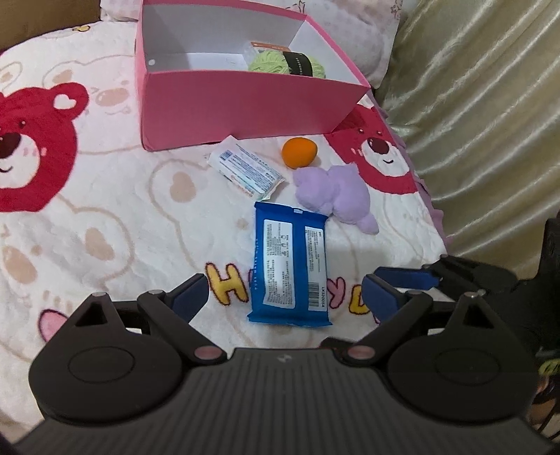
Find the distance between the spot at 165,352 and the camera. Estimated at 5.7 cm.
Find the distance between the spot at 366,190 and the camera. Estimated at 31.0 cm.
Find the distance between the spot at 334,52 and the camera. Estimated at 33.8 cm.
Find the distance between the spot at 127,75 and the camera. Estimated at 28.4 cm.
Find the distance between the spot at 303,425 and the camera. Estimated at 3.8 cm.
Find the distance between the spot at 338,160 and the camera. Estimated at 36.4 cm.
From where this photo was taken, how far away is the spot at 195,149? The depth is 28.3 cm.
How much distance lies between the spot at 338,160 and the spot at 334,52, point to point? It's about 17.3 cm.
